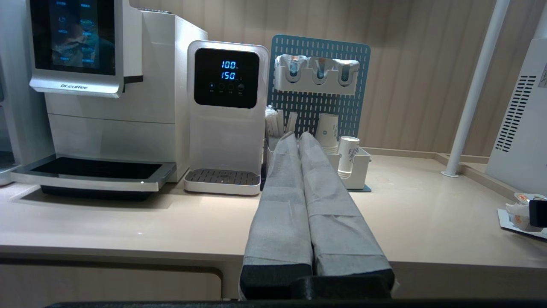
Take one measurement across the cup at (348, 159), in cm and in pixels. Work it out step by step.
True size ≈ 10.8 cm
Opposite edges: (348, 136), (348, 176)
Size in pixels = 176 − 136 = 40 px
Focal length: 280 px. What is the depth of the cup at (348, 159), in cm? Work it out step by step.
Distance = focal length × true size ÷ size in pixels = 280 × 10.8 ÷ 40 = 75.6 cm
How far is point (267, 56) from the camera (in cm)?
63.7
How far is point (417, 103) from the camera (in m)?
1.127
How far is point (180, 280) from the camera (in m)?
0.478
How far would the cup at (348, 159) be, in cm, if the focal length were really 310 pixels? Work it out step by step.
Distance = focal length × true size ÷ size in pixels = 310 × 10.8 ÷ 40 = 83.7 cm
